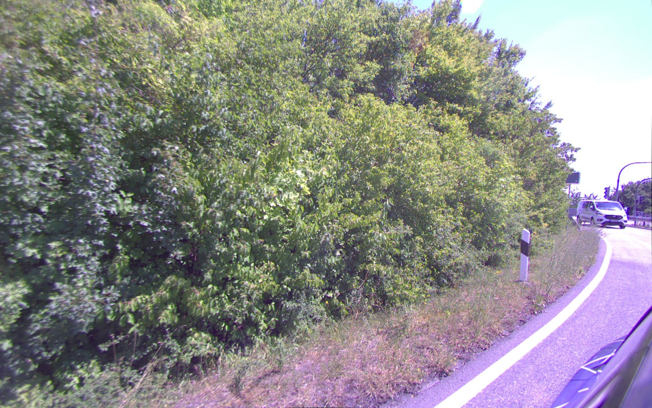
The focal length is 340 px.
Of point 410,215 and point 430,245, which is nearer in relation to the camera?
point 410,215

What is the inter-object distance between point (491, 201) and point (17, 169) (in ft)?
25.9

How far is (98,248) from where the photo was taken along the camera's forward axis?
110 inches

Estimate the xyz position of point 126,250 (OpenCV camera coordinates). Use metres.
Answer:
(-1.99, 0.50, 3.44)

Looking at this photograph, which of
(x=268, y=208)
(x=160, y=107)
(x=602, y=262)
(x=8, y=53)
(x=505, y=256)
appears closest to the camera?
(x=8, y=53)

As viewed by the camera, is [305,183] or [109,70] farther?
[305,183]

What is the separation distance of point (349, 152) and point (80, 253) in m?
3.39

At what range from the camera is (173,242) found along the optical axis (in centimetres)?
329

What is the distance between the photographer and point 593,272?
751 cm

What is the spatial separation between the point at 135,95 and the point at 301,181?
193 centimetres

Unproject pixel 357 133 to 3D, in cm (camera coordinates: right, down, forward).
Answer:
(55, -98, 520)

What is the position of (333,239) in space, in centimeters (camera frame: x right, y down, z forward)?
(16, 51, 456)

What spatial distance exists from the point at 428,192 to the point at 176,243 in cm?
410

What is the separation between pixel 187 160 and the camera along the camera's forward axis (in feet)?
9.90

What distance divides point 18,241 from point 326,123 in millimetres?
4671

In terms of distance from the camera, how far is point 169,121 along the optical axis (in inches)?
115

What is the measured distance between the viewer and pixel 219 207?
285cm

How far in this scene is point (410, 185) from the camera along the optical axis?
585 cm

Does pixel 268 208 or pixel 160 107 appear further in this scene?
pixel 268 208

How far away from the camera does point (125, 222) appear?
2800 mm

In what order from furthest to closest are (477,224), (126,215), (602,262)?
(602,262), (477,224), (126,215)

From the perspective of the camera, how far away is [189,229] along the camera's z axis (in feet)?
10.9

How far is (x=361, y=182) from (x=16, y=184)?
4172 mm
